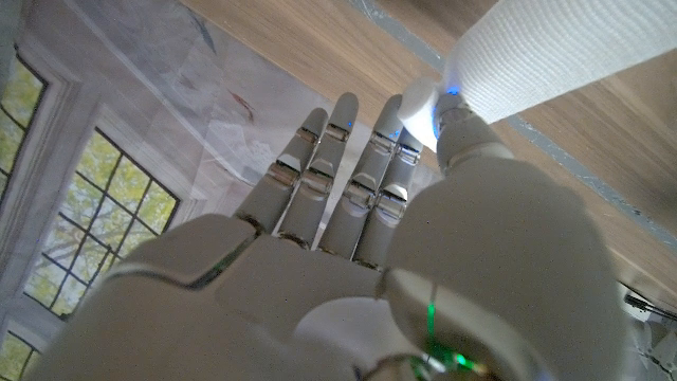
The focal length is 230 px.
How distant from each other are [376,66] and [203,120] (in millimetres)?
311

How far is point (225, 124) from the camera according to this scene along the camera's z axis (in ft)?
1.342

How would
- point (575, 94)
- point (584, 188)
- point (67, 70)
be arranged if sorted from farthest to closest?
point (67, 70) → point (584, 188) → point (575, 94)

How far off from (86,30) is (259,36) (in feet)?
0.925

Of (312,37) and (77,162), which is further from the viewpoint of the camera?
(77,162)

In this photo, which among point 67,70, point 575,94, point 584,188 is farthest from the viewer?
point 67,70

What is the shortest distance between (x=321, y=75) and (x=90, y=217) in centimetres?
44.7

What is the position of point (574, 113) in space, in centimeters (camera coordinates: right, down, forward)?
(17.5, -5.9, 17.8)

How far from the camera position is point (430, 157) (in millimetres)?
432

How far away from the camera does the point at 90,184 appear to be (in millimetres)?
394

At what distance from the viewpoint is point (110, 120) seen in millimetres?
385

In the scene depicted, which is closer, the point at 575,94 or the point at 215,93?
the point at 575,94

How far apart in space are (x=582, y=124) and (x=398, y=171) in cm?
17.2

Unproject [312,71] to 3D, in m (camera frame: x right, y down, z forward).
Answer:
(-0.046, -0.178, 0.357)

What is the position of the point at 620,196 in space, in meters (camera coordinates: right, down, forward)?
(0.285, -0.002, 0.242)

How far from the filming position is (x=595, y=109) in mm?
166

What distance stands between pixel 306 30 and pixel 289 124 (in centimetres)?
18.6

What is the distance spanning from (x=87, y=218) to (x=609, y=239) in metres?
0.842

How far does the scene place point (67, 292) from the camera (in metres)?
0.409

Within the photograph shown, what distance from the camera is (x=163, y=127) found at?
39.5cm

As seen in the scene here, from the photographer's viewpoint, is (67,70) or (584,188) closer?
(584,188)

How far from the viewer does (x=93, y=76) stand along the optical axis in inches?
14.76

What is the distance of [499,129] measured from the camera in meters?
0.247
